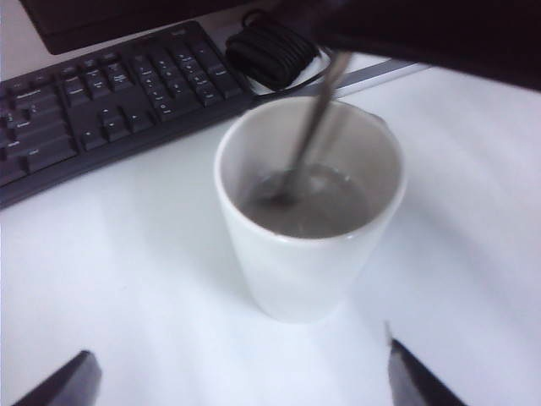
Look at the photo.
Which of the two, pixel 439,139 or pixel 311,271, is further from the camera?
pixel 439,139
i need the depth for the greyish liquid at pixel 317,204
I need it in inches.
9.0
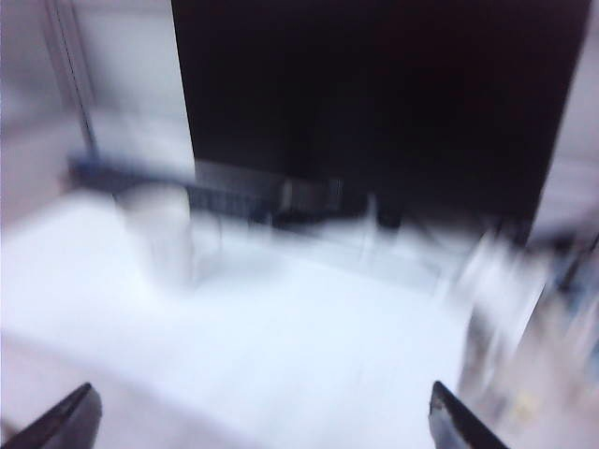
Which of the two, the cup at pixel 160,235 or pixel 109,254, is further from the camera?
pixel 109,254
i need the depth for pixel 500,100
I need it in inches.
19.2
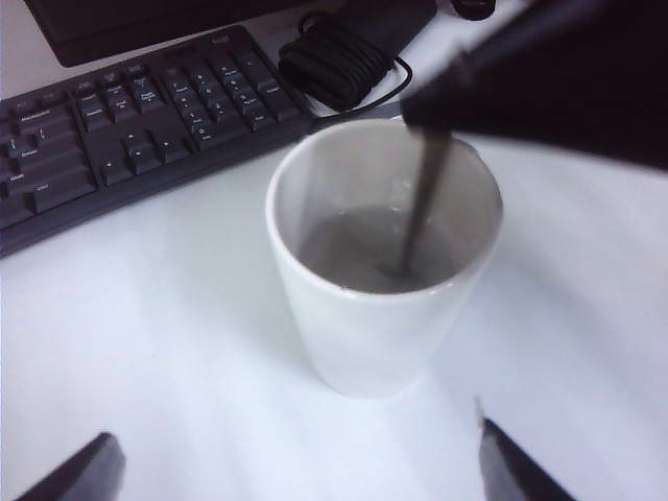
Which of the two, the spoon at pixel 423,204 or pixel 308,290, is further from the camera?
spoon at pixel 423,204
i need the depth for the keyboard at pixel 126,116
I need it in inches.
13.3
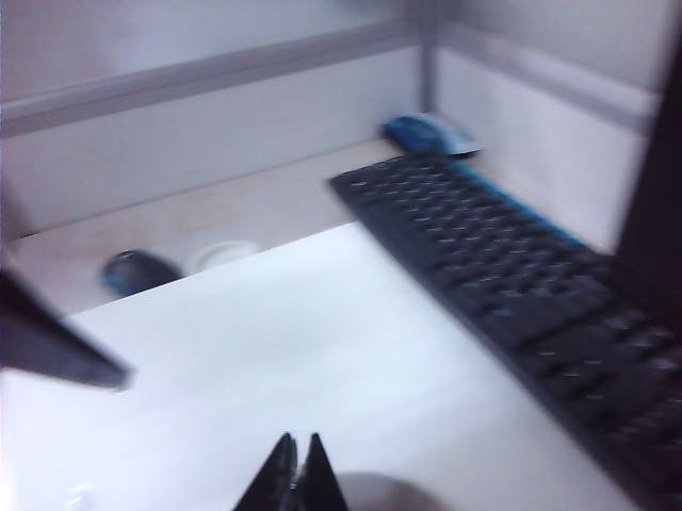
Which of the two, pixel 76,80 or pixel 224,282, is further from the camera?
pixel 76,80
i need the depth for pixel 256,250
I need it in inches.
21.7
